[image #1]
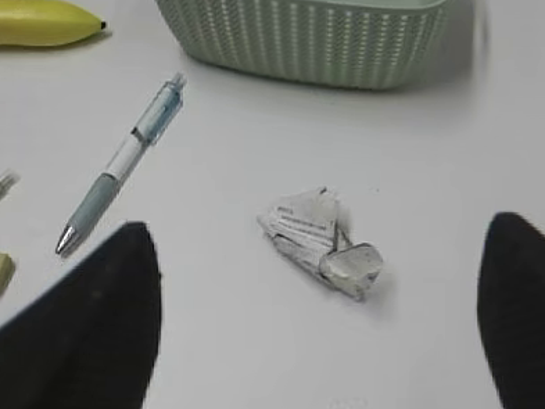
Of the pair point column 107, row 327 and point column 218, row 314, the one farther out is point column 218, row 314.
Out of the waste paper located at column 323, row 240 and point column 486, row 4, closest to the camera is the waste paper located at column 323, row 240.
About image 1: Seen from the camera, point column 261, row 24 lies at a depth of 413 mm.
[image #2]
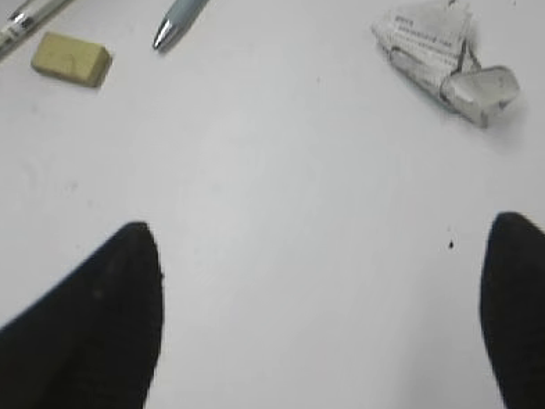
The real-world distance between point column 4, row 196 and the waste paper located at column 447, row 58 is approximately 225 mm.
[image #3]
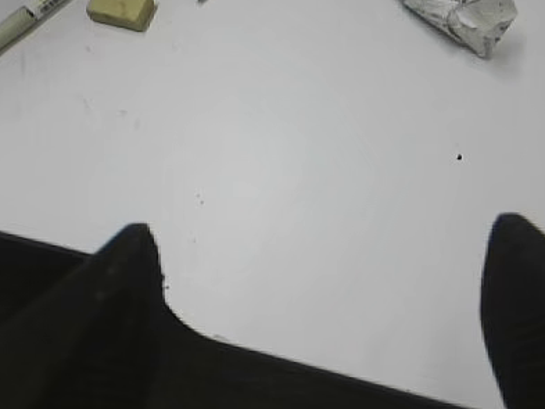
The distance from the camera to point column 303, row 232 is 342 mm.
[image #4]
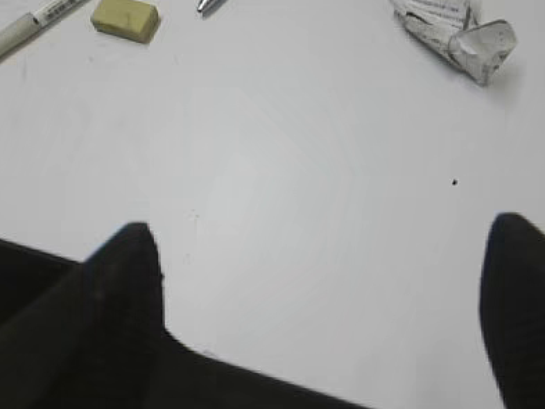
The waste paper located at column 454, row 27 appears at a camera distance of 365 mm.
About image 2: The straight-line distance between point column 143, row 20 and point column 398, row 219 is 173 mm.
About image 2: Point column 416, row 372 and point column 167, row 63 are 195 mm apart.
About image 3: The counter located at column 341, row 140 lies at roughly 356 mm from the camera.
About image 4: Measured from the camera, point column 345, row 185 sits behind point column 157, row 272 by 233 mm.
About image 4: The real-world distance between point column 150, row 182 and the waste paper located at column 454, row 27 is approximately 186 mm.
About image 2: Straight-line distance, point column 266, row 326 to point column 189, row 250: 51 mm.
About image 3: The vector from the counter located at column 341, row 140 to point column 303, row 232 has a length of 54 mm.
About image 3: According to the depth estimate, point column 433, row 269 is 327 mm from the camera.
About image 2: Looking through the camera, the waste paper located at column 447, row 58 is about 320 mm away.
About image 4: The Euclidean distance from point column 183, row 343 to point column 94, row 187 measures 96 mm.
